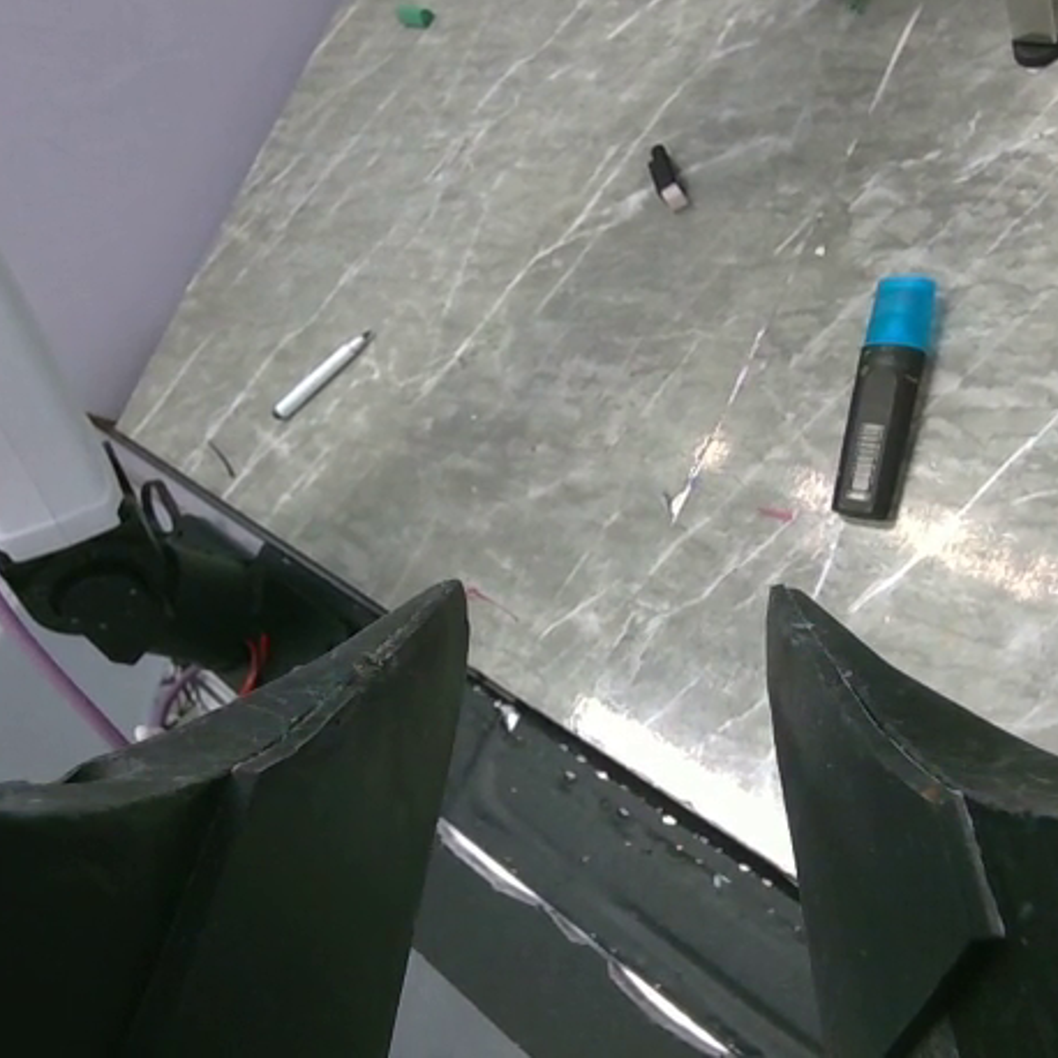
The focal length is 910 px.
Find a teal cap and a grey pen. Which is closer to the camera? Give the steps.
Teal cap: at (416, 15), depth ≈ 65.9 cm
Grey pen: at (319, 377), depth ≈ 58.5 cm
Depths: 58.5 < 65.9
Closer to the camera: grey pen
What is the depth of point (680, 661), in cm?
40.3
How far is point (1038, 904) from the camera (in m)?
0.051
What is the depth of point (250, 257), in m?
0.681
